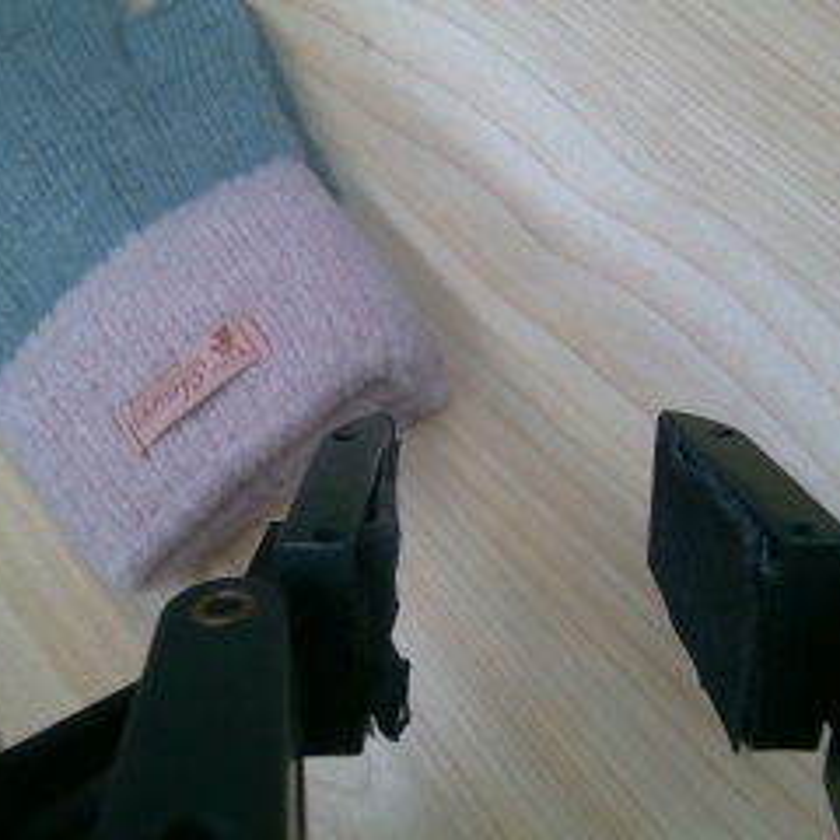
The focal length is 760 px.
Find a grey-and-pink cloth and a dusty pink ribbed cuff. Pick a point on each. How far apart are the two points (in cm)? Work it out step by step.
Grey-and-pink cloth: pixel (57, 173), depth ≈ 17.7 cm
Dusty pink ribbed cuff: pixel (257, 253), depth ≈ 14.6 cm
Offset in the image plane ≈ 6.1 cm
Depth offset = 17.7 − 14.6 = 3.1 cm
Total distance = √(offset in the image plane² + depth offset²) = √(6.1² + 3.1²) = 6.8 cm
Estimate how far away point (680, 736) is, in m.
0.154
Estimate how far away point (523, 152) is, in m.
0.179
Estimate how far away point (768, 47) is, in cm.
17.8
